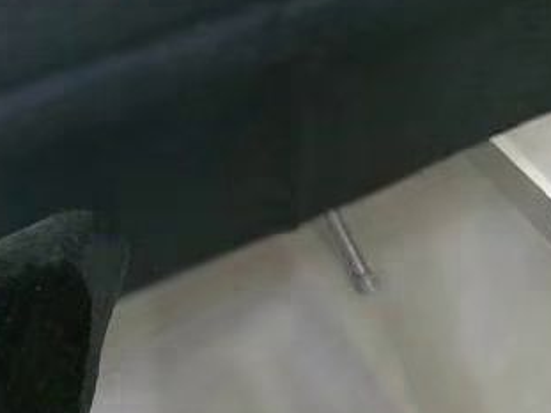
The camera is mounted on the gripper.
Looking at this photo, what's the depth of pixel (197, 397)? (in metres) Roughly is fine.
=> 0.91 m.
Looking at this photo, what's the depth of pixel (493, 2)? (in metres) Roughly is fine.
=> 0.27 m.
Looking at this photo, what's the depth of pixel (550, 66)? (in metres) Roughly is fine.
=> 0.32 m.
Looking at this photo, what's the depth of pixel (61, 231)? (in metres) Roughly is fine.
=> 0.09 m.
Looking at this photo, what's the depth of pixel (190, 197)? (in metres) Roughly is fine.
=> 0.27 m.
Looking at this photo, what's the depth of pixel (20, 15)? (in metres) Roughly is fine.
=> 0.24 m.
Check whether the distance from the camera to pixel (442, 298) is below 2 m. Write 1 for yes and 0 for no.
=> 1
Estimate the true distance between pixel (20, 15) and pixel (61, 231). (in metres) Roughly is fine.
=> 0.18 m.
